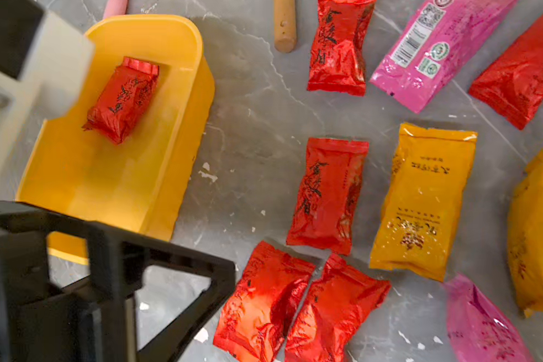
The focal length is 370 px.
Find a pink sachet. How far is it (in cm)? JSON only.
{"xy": [460, 14], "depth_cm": 30.5}
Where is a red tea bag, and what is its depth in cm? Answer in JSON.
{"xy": [347, 293], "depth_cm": 28.6}
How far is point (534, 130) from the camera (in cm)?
30.2
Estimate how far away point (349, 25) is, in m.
0.34
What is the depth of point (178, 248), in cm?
14.9
